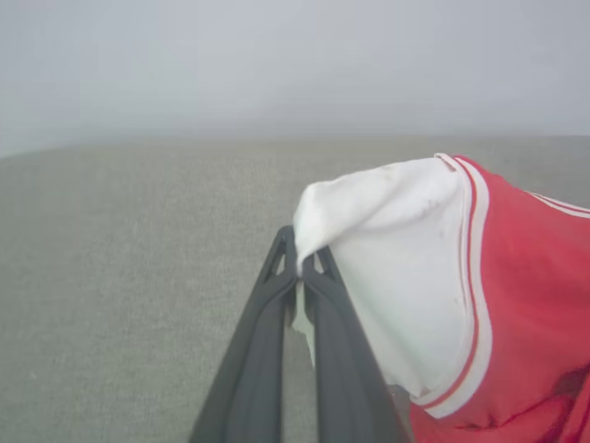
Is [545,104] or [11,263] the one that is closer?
[11,263]

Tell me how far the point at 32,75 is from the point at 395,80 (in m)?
0.587

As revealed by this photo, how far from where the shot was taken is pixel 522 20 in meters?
0.460

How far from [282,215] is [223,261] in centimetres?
7.6

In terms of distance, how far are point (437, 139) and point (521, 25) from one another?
278mm

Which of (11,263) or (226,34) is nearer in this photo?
(11,263)

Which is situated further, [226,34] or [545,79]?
[545,79]

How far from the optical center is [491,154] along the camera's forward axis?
0.409 m

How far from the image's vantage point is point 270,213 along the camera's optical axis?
0.319 meters

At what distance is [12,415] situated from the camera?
208mm

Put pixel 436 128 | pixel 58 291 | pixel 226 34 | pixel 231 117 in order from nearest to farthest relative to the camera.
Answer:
1. pixel 58 291
2. pixel 226 34
3. pixel 231 117
4. pixel 436 128

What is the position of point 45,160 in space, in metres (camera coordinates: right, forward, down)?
(-0.304, 0.374, -0.074)

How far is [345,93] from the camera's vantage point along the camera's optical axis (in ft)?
1.753

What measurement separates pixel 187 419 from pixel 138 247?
0.509ft

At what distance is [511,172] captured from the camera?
15.08 inches

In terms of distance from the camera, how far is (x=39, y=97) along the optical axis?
0.487 m

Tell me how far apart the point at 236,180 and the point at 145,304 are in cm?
15.9

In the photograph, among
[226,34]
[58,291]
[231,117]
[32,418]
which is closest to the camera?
[32,418]

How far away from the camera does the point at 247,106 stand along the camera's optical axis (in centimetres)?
53.7

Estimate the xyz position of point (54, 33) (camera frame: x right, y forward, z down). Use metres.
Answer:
(-0.338, 0.417, -0.263)

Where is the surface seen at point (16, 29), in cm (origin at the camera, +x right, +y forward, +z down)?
(-38.4, 40.6, -26.5)

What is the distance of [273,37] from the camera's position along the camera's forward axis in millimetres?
451

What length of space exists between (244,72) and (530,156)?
0.460 m
